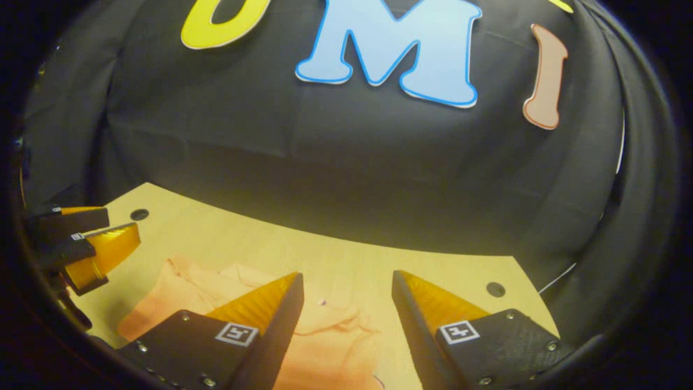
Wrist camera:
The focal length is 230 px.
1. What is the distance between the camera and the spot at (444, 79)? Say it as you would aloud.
thirty-three centimetres
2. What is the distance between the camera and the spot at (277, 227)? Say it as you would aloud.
forty-eight centimetres
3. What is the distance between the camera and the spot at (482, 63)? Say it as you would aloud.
thirty centimetres
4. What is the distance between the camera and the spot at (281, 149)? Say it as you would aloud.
forty-two centimetres
